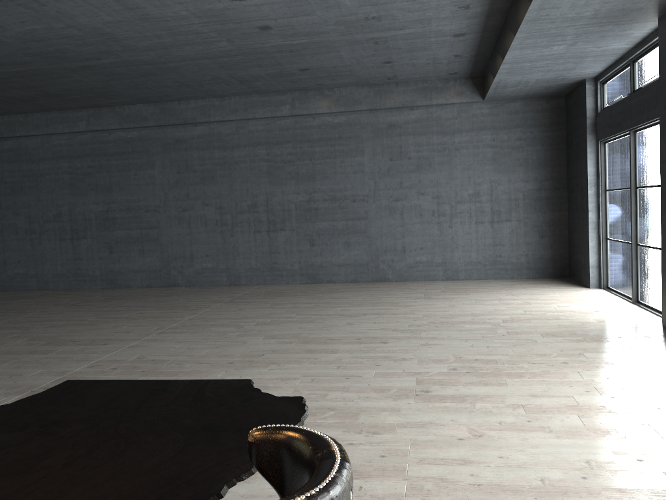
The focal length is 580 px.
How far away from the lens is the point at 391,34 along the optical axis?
897 cm

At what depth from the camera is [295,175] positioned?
13.1 meters

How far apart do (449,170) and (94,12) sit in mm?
7707

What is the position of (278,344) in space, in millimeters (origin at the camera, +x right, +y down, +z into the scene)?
(-685, 1268, 7277)

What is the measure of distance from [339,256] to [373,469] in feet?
31.1

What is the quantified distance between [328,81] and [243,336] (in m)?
6.33

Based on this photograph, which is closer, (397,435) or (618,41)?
(397,435)

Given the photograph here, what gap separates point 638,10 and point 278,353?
5823 mm

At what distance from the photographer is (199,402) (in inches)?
90.2

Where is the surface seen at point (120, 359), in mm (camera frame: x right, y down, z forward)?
(-2542, 1374, 6904)

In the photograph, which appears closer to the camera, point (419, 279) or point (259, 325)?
point (259, 325)

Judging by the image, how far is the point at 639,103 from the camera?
8304 mm

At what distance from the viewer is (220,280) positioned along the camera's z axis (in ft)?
44.6

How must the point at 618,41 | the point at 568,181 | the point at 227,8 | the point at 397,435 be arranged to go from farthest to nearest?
the point at 568,181 > the point at 618,41 > the point at 227,8 > the point at 397,435

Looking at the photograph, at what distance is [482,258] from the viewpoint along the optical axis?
12.5 meters

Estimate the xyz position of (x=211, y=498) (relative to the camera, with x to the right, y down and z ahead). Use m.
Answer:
(-0.32, 0.66, 1.51)

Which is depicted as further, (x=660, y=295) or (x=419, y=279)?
(x=419, y=279)

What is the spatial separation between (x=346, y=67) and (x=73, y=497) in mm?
10212

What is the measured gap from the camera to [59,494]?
61.6 inches

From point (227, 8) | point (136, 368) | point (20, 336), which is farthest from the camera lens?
point (20, 336)

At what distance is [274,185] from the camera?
43.4 ft

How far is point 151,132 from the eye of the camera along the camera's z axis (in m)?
13.6

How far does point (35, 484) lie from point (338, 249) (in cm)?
1148
